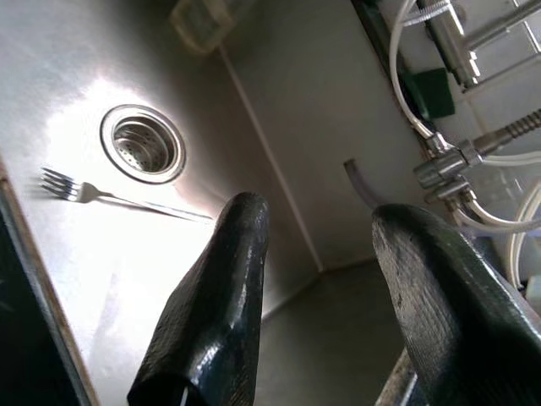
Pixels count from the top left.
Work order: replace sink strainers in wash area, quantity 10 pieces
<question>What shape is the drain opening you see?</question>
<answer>Round.</answer>
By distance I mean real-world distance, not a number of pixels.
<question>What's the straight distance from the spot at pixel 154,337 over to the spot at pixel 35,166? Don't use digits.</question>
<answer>thirty-two centimetres</answer>
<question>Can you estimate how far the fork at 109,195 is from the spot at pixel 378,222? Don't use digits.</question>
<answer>thirty-two centimetres</answer>
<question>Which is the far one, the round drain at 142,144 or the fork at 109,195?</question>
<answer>the round drain</answer>
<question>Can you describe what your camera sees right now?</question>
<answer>Two dark, textured gripper fingers reach into view over a stainless steel sink area. A metal fork lies on the steel surface beside a round drain. On the right there are metal fittings with pale hoses and tubes.</answer>
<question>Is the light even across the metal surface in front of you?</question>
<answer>No, there is a bright glare patch.</answer>
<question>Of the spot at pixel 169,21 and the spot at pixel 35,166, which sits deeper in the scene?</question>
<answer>the spot at pixel 169,21</answer>
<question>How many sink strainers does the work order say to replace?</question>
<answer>The work order says to replace 10 pieces.</answer>
